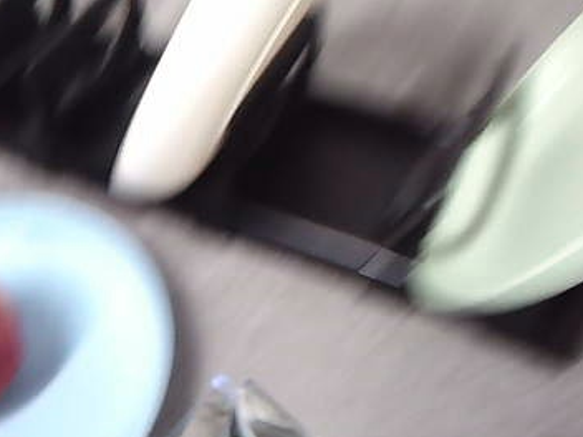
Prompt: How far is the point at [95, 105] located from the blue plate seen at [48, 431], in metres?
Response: 0.22

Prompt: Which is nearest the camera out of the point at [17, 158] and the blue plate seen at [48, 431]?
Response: blue plate seen at [48, 431]

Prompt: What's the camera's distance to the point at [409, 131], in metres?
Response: 0.44

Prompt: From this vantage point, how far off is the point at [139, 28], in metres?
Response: 0.48

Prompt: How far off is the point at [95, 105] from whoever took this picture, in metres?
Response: 0.46

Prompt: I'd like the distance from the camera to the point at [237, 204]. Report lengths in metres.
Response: 0.39

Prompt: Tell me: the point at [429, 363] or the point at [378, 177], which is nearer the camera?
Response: point at [429, 363]

